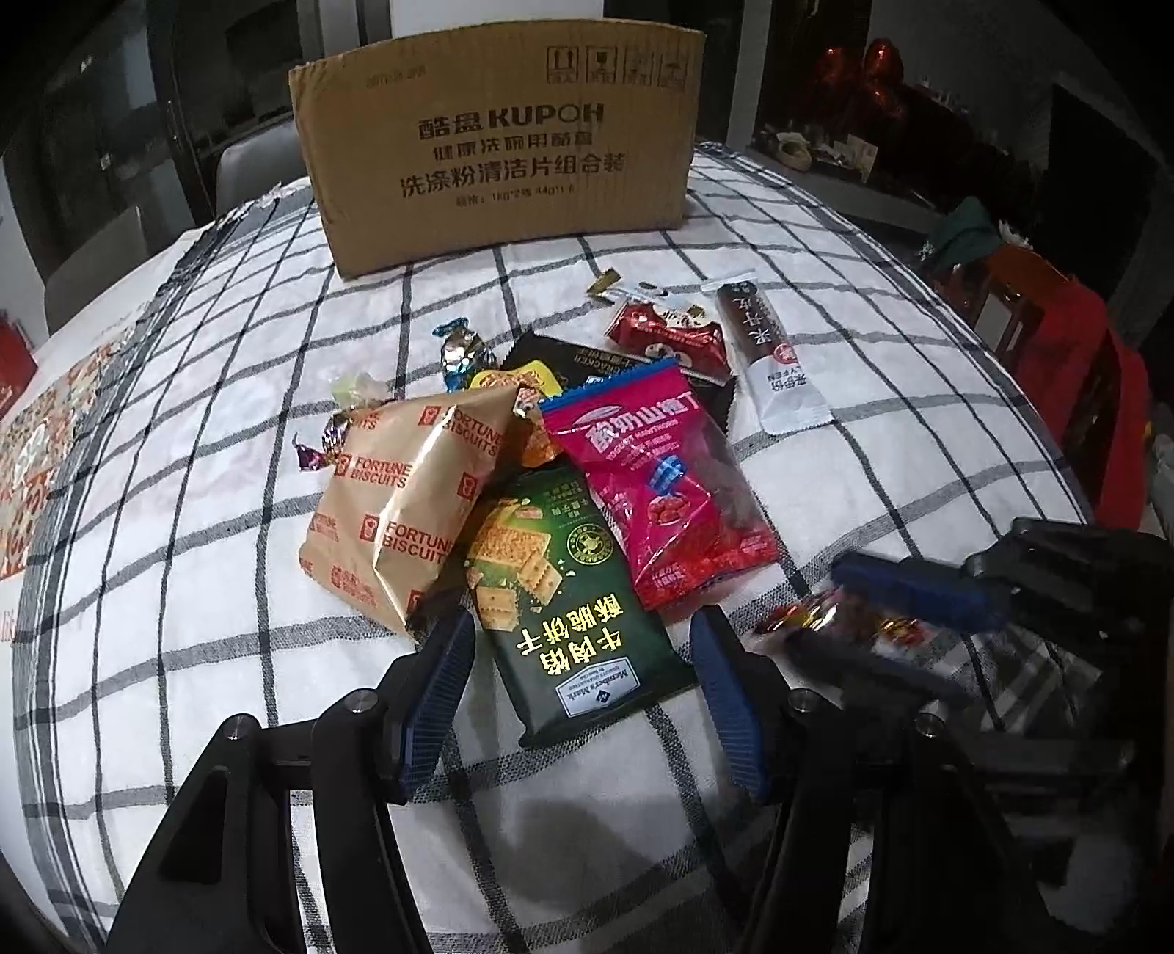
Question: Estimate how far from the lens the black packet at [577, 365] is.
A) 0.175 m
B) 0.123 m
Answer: A

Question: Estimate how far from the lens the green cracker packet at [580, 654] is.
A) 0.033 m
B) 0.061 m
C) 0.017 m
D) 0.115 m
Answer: D

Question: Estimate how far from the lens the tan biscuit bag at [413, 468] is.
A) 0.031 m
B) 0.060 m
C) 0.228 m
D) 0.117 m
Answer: D

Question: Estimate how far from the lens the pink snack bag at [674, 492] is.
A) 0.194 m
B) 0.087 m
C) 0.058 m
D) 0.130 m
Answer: D

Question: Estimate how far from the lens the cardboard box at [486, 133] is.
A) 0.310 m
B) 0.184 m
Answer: B

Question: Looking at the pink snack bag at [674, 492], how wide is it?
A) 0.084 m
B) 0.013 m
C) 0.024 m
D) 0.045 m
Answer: D

